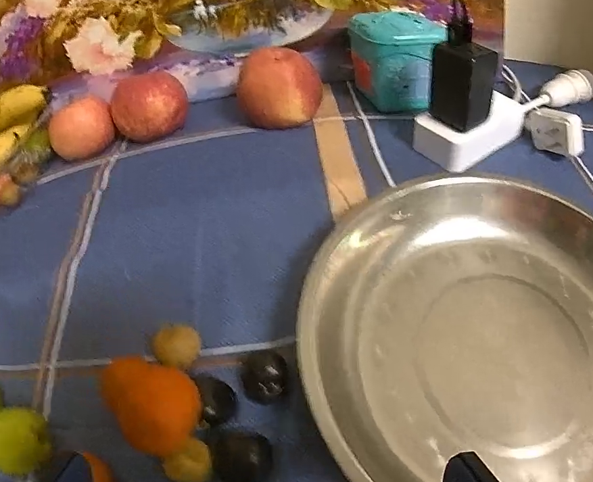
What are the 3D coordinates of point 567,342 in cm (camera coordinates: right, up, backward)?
(16.5, -5.1, -20.7)

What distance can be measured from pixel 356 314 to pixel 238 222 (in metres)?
0.11

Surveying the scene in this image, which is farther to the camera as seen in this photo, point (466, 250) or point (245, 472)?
point (466, 250)

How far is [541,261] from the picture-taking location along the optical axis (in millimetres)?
247

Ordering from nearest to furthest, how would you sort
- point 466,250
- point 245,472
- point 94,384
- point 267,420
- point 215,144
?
point 245,472
point 267,420
point 94,384
point 466,250
point 215,144

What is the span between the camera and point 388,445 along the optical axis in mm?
177

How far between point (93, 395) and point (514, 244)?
0.29 meters

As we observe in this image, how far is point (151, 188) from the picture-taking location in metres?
0.34

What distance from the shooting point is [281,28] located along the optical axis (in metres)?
0.40

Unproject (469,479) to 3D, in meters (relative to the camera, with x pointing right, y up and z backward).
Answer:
(0.043, -0.054, -0.080)

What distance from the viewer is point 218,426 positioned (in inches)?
7.57

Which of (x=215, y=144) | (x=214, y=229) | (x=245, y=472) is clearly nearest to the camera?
(x=245, y=472)

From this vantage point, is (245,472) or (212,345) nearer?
(245,472)

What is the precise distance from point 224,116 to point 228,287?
0.728 feet

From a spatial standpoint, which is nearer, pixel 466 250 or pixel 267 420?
pixel 267 420

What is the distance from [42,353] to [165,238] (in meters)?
0.12

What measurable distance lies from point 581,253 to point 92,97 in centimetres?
45.6

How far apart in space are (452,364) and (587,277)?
0.12 metres

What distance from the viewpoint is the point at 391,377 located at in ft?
0.67

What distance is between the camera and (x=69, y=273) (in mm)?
281

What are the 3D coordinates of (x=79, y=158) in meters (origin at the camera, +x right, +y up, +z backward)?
(-0.223, 0.097, -0.391)

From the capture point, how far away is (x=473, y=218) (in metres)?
0.26

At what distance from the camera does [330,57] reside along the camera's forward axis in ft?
1.38
